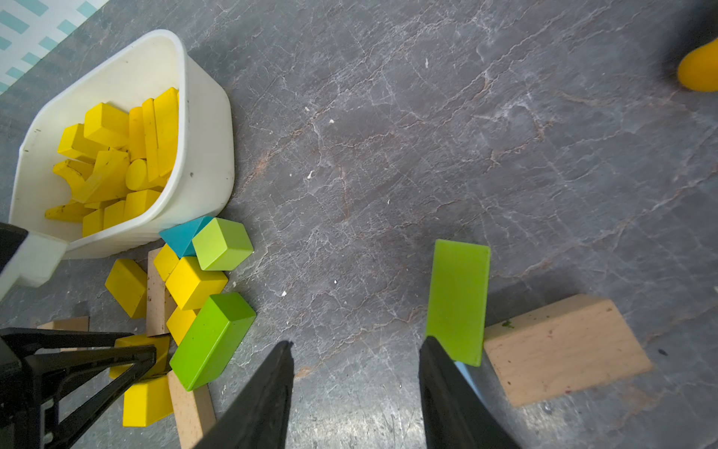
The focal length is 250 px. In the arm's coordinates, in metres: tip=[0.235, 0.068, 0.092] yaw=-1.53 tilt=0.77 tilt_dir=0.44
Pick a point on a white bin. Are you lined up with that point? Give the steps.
White bin: at (205, 148)
Where the gripper would land if lowered straight down: (397, 325)
Offset right in the picture ≈ -0.143 m
Offset up in the picture ≈ 0.125 m
Picture right, in the arm's axes = (cos(yaw), sin(yaw)) = (cos(-1.53), sin(-1.53)) = (0.041, -0.999)
Picture up, in the arm's axes = (-sin(yaw), cos(yaw)) = (0.999, 0.041)
Move = offset right × picture right + offset up × picture up = -0.143 × (0.041, -0.999) + 0.125 × (0.999, 0.041) = (0.119, 0.148) m
Goal = tip + move = (0.235, 0.068) + (0.119, 0.148) = (0.354, 0.216) m
Length of the move = √(0.119² + 0.148²) = 0.190 m
Lined up (within 0.02 m)? 0.190 ≥ 0.02, so no
